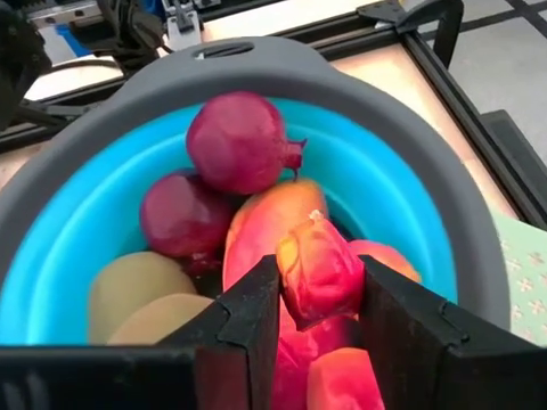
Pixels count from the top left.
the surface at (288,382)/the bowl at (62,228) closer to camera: the surface at (288,382)
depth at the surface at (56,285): 16.8 centimetres
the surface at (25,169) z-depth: 16.7 centimetres
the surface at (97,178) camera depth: 18.5 centimetres
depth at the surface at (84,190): 18.3 centimetres
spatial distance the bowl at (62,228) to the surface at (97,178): 2.9 centimetres
